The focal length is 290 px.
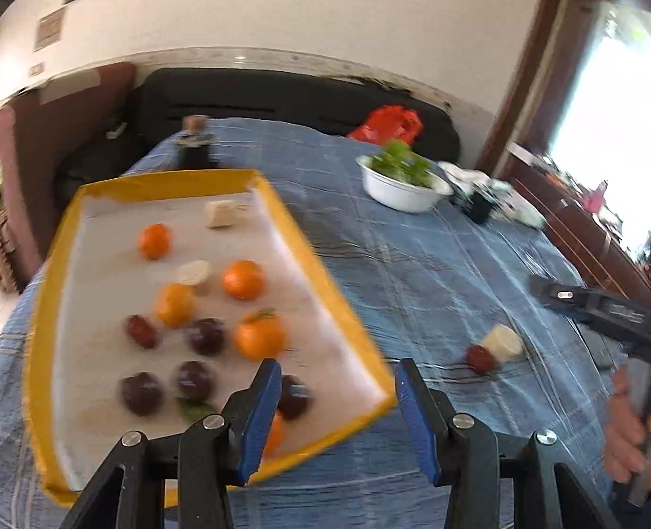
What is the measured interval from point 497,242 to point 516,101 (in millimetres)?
1502

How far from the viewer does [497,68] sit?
1.33 metres

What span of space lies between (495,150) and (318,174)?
1559 mm

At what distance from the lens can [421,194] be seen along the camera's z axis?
1.294 ft

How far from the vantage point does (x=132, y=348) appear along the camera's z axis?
17.3 centimetres

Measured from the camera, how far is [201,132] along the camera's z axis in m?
0.38

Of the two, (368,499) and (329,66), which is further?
(329,66)

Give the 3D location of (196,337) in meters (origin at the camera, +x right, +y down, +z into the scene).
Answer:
(-0.087, 0.048, 0.178)

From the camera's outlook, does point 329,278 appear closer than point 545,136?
Yes

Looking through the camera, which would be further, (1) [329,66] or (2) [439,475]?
(1) [329,66]

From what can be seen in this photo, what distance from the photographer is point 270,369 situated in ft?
0.35

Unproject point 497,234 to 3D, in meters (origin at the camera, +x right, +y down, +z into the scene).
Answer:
(0.326, -0.064, 0.482)

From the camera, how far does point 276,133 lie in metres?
0.60

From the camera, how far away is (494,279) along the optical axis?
0.36 meters

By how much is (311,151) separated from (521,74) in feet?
5.26

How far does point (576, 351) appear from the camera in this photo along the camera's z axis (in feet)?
0.91

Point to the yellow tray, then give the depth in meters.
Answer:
(317, 265), 0.236 meters

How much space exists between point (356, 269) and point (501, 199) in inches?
20.37
